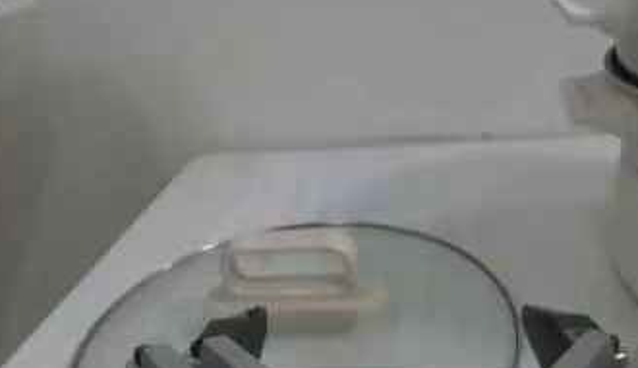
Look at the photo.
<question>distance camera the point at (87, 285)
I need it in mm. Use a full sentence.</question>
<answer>Seen from the camera, the point at (87, 285) lies at a depth of 511 mm.</answer>
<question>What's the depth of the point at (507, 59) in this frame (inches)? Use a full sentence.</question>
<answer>The depth of the point at (507, 59) is 26.3 in.</answer>
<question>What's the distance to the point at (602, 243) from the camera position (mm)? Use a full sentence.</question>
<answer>The distance between the lens and the point at (602, 243) is 476 mm.</answer>
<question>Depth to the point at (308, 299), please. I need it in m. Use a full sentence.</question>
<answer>The estimated depth of the point at (308, 299) from the camera is 0.399 m.</answer>
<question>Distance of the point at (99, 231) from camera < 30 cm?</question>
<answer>No</answer>
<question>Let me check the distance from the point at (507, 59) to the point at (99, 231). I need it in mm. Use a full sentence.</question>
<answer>A straight line from the point at (507, 59) to the point at (99, 231) would be 554 mm long.</answer>
